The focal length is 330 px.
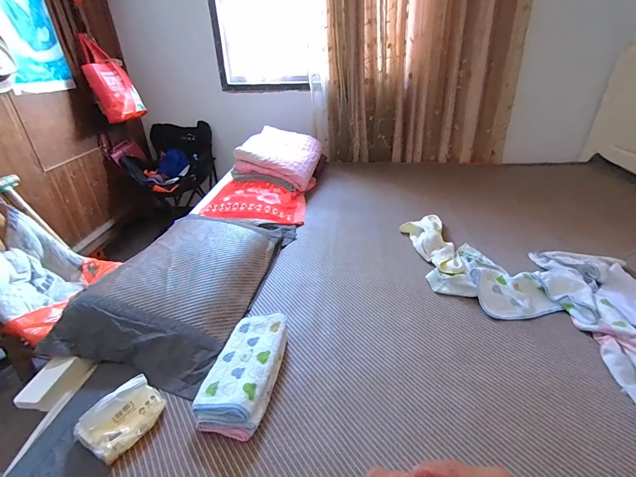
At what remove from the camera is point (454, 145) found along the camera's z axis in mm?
1940

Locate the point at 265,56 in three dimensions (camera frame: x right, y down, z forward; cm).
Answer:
(-30.5, -104.9, 187.2)

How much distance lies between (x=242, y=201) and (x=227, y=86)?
1069 mm

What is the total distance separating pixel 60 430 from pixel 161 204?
174.1 cm

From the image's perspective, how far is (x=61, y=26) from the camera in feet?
5.202

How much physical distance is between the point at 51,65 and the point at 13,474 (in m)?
1.719

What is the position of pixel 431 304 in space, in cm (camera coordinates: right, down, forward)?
(31.9, 18.5, 91.5)

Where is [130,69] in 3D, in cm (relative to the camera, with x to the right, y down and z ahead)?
(-116.4, -104.9, 201.4)

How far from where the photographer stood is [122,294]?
2.545 ft

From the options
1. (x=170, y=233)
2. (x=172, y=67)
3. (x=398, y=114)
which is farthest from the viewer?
(x=172, y=67)

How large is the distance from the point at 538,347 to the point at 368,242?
583 mm

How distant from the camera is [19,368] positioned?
1.198 meters

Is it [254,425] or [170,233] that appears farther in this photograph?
[170,233]

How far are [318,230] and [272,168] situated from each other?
42.5cm

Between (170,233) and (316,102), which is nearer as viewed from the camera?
(170,233)

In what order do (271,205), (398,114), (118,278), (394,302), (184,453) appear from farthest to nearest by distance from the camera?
(398,114) → (271,205) → (394,302) → (118,278) → (184,453)

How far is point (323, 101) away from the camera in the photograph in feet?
6.086

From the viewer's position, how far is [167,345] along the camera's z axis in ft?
2.366

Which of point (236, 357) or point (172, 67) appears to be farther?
point (172, 67)

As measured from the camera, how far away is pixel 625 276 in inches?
37.15

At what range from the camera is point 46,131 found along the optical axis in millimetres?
1470

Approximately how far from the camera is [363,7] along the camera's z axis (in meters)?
1.613

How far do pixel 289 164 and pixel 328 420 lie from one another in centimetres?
113.5
